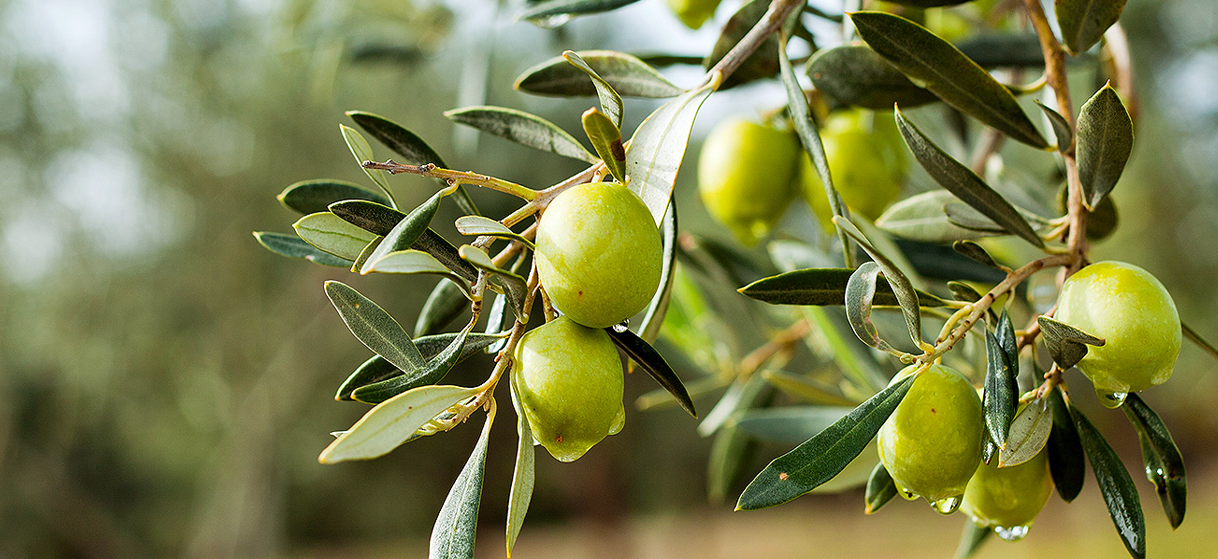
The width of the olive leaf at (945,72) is 0.9 centimeters.
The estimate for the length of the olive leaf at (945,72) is 4.7 centimeters.
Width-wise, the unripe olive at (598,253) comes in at 2.2 centimeters.
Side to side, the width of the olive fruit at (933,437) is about 1.7 centimeters.
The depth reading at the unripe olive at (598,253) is 13.5 centimeters.
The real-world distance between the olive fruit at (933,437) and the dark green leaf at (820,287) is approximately 3.2 centimeters.
